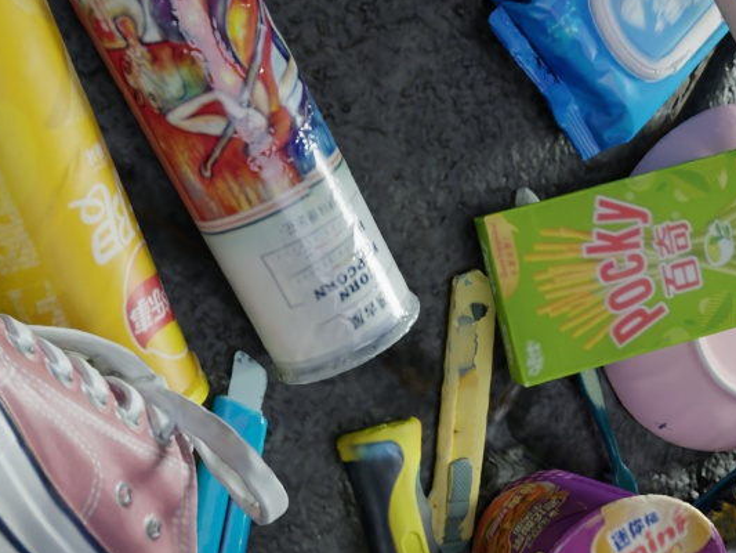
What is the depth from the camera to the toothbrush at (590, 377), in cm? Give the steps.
Edges: (522, 188), (627, 491)
Physical size across the line of sight ≈ 16.6 cm
Size in the image = sqrt((627 - 522)^2 + (491 - 188)^2) = 321 px
Focal length ≈ 1270 px
Depth = focal length * physical size / size in the image = 1270 * 16.6 / 321 = 65.7 cm
